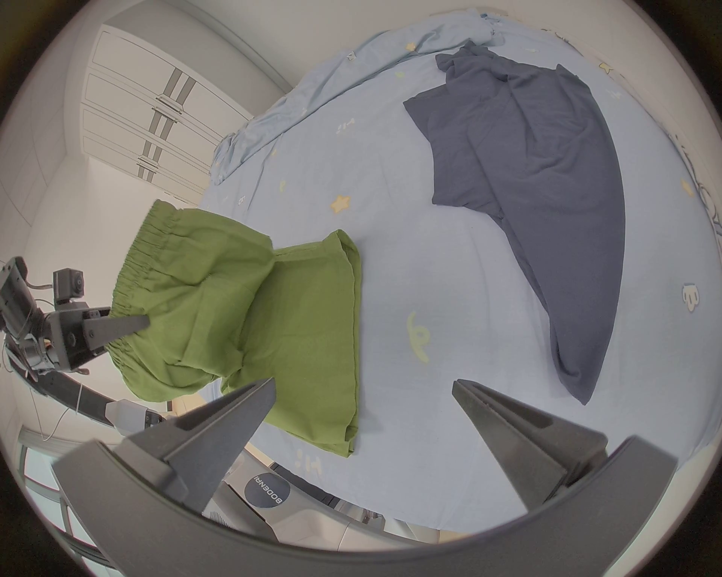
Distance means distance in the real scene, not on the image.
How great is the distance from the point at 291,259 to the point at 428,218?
20.1cm

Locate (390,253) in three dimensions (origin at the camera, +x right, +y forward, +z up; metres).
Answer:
(0.036, 0.233, 0.043)

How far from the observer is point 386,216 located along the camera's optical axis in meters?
0.250

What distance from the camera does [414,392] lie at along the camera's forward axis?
0.597 feet

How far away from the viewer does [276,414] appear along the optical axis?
20.8 cm

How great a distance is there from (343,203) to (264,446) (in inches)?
17.05

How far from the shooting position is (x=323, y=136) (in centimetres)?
39.2

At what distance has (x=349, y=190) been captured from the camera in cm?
29.7

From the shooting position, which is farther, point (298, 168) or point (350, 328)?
point (298, 168)

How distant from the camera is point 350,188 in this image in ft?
0.974

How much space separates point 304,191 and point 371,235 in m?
0.212

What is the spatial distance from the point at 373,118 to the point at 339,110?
0.168 metres

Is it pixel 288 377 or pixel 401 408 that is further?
pixel 288 377

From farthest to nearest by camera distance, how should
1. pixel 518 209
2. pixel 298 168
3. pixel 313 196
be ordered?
pixel 298 168
pixel 313 196
pixel 518 209

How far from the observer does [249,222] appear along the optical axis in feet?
1.490

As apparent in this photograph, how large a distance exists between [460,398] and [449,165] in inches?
10.25

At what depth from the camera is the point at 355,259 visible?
247mm

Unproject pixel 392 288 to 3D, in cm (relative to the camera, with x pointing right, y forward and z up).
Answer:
(3.7, 22.1, 0.0)

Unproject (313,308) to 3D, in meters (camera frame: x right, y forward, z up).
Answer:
(-0.063, 0.252, -0.026)

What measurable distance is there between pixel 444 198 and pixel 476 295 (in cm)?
12.1

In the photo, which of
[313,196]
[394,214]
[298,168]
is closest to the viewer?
[394,214]

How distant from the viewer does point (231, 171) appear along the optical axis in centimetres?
72.9

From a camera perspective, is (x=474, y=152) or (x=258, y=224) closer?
(x=474, y=152)
